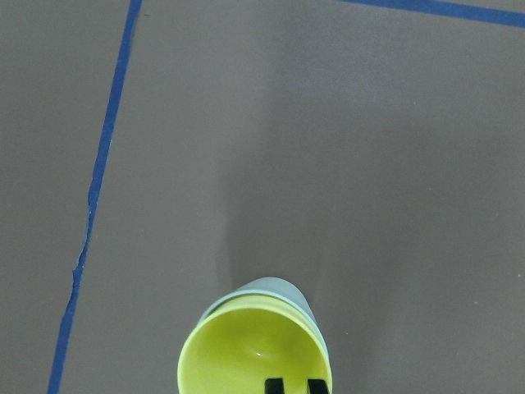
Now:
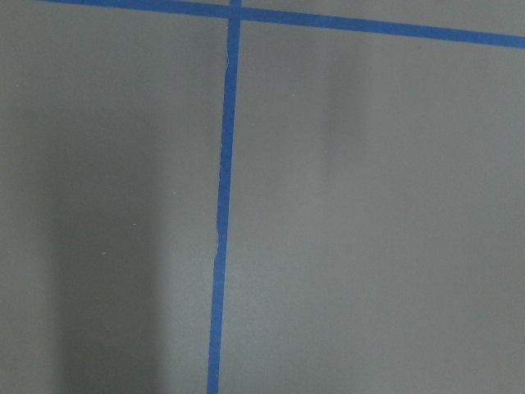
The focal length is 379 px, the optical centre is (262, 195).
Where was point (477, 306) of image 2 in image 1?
out of view
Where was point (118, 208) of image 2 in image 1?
[502, 253]
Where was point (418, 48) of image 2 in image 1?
out of view
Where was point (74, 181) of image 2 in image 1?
[457, 214]
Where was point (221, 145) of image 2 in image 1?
out of view
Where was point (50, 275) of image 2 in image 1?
[408, 315]
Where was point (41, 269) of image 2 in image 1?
[400, 306]
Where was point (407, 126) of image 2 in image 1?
out of view
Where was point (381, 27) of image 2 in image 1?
out of view
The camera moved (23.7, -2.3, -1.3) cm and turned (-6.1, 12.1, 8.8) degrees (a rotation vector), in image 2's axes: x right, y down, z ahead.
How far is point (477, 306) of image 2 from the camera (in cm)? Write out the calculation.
Match in image 1: out of view, so can't triangulate
Estimated depth: about 36.0 cm
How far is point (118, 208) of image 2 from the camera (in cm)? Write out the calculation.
Match in image 1: (502, 253)
Lens distortion: small
With the camera's turn undone = (502, 253) rotated by (6.1, -12.1, -8.8) degrees = (403, 181)
Shift in x = 403 - 118 = 285 px
Pixels from centre = 403 - 262 = 141 px
Depth = (focal length * move right - pixels from centre * move ahead) / shift = (379 * 23.7 - 141 * (-1.3)) / 285 = (8982.3 - (-183.3)) / 285 = 9165.6 / 285 = 32.2 cm
